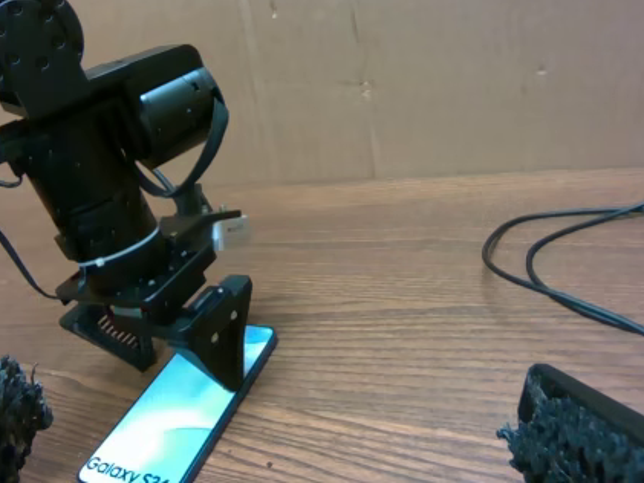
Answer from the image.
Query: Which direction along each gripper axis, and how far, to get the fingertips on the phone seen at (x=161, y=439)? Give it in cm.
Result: left by 8.1 centimeters, down by 20.5 centimeters, forward by 16.1 centimeters
